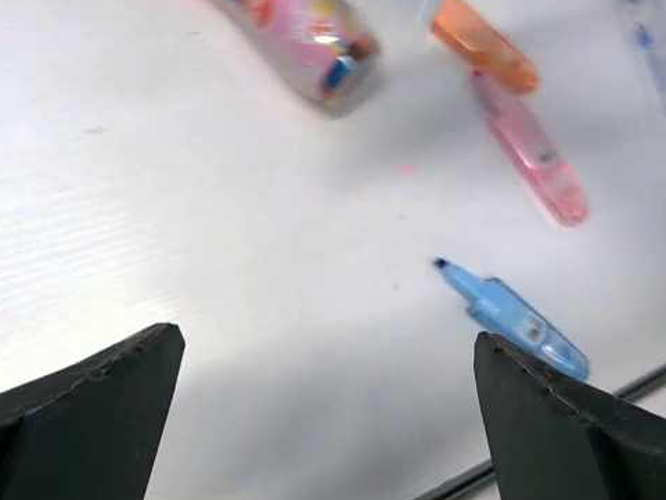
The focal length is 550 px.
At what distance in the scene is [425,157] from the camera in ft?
1.07

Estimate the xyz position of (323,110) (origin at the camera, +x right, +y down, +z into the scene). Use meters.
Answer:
(-0.005, -0.080, 0.316)

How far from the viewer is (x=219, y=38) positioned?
1.017ft

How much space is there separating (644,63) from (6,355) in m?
0.44

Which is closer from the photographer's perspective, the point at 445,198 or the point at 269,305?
the point at 269,305

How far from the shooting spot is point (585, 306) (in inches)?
13.11

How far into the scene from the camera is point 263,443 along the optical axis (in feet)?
0.88

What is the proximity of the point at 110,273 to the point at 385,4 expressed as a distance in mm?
228

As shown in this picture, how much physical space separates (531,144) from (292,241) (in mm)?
160

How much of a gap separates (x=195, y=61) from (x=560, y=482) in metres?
0.28

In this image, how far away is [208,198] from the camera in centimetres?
28.9

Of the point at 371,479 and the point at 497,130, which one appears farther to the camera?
the point at 497,130

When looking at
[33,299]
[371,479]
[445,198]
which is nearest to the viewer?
[33,299]

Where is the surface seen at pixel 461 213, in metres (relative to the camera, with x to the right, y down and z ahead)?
(0.077, -0.021, 0.325)

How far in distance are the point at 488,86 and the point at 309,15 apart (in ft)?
0.42

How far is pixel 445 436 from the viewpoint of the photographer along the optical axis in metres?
0.29

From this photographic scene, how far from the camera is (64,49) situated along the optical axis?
0.942 feet

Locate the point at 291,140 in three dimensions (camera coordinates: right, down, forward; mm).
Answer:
(-23, -60, 307)

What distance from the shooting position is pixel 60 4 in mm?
292

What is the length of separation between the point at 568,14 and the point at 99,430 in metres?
0.40

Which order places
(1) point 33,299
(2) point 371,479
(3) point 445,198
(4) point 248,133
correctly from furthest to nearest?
(3) point 445,198, (4) point 248,133, (2) point 371,479, (1) point 33,299

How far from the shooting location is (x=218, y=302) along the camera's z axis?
0.28 meters

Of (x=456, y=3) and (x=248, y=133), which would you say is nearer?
(x=248, y=133)
